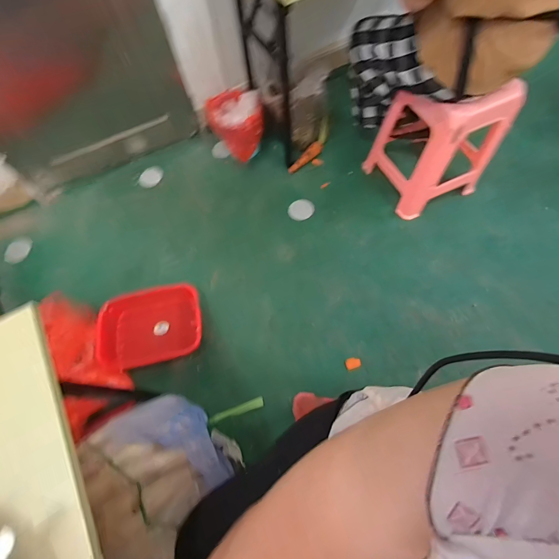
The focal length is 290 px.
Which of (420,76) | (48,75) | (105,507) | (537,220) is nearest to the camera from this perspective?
(105,507)

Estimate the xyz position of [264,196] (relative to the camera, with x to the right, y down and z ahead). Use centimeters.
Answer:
(-7.1, -40.3, 142.9)

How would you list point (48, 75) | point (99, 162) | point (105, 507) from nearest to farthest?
point (105, 507)
point (48, 75)
point (99, 162)

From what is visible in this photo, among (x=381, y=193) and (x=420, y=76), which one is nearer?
(x=420, y=76)

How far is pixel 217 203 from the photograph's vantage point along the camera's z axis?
140.8 centimetres

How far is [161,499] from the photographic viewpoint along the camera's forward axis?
0.81 metres

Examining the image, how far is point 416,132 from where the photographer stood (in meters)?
1.22

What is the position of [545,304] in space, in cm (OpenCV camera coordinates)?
(105.1, 9.7, 116.0)

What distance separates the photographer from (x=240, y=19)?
1.16 metres

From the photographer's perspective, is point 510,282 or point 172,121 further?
point 172,121

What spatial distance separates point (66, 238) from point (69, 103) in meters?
0.57

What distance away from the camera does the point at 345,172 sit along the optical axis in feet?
4.61

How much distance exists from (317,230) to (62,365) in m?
1.08

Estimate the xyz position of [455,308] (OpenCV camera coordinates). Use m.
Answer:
(0.694, 0.115, 1.162)

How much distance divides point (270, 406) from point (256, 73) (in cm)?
138.8

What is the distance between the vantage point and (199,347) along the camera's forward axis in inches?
44.57

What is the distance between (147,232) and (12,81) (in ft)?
2.27

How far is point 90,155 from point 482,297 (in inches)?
72.22

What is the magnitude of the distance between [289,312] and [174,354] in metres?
0.47

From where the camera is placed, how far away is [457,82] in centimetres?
85.6

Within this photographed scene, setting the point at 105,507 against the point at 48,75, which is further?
the point at 48,75

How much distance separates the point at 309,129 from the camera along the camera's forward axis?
1.39 m

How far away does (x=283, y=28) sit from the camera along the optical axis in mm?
956
